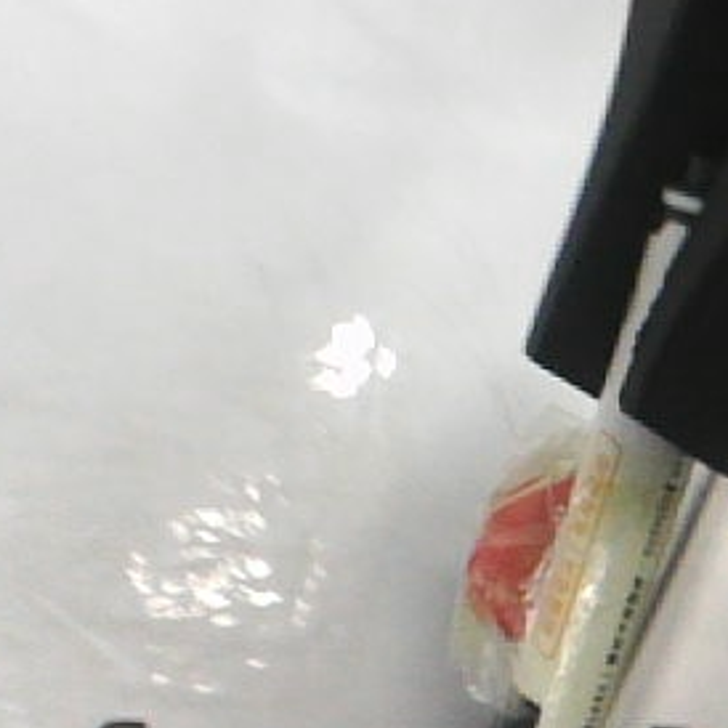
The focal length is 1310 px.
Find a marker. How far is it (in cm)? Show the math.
Position in the image: (612, 548)
Edge pixels: (532, 606), (636, 641)
Apparent size = √((636 − 532)² + (641 − 606)²) = 110 px
Real size ≈ 1.6 cm
Depth = focal length × real size ÷ apparent size = 1310 × 1.6 ÷ 110 = 19.1 cm
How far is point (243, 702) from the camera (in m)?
0.261
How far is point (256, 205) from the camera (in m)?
0.315
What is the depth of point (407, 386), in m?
0.321
